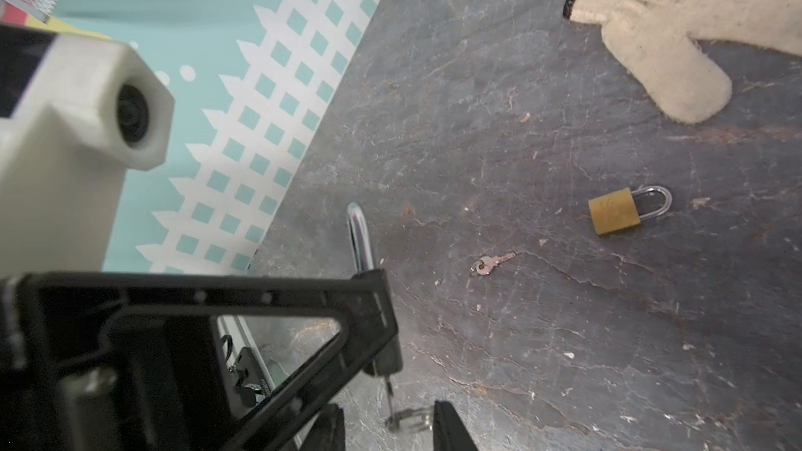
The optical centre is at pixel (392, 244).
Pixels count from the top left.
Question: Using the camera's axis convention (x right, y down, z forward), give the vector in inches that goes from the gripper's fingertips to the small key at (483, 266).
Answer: (3.1, -1.1, 7.0)

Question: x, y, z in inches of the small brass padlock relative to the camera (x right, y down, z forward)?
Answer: (5.7, -0.6, 8.3)

